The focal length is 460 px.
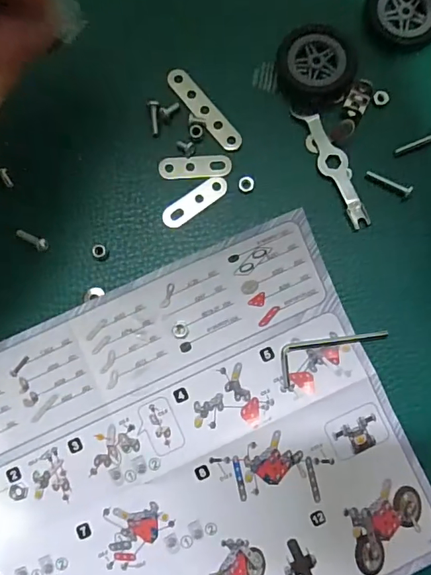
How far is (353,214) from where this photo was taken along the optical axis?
0.701ft

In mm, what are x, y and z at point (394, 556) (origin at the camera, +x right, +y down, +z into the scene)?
(79, 118, 195)

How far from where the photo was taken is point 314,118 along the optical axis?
0.218 m

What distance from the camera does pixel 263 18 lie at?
0.226 metres

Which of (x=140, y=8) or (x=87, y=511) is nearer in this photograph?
(x=87, y=511)

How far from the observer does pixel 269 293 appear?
209 millimetres

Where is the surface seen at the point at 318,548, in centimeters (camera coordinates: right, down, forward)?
(4.6, 11.5, 19.7)

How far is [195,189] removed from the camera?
219mm

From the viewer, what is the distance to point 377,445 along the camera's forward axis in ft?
0.663

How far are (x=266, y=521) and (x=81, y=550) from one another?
0.269 feet

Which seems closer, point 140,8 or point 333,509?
point 333,509

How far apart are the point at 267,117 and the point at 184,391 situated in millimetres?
135

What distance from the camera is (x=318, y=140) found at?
218mm

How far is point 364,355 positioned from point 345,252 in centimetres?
4.8

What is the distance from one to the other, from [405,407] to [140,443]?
0.121m

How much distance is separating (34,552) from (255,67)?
9.60 inches

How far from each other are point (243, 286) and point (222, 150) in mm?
66

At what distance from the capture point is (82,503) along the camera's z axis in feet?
0.660

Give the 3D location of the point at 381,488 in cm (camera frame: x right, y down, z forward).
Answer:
(7.4, 9.0, 19.9)

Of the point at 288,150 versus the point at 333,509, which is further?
the point at 288,150

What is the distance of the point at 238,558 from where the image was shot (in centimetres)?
19.7
